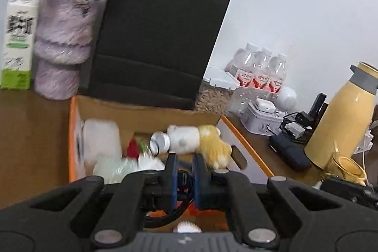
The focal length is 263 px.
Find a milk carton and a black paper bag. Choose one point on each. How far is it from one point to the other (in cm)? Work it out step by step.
Milk carton: at (20, 39), depth ≈ 47.6 cm
Black paper bag: at (160, 43), depth ≈ 56.0 cm
Offset across the image ≈ 30.4 cm
Depth offset = 56.0 - 47.6 = 8.4 cm
Straight-line distance = sqrt(offset across the image^2 + depth offset^2) = sqrt(30.4^2 + 8.4^2) = 31.5 cm
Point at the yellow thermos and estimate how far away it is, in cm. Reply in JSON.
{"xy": [346, 113], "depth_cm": 59.3}
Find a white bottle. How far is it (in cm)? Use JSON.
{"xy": [178, 138], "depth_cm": 49.9}
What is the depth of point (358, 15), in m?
0.804
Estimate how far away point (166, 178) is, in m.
0.103
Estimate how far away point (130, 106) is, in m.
0.503
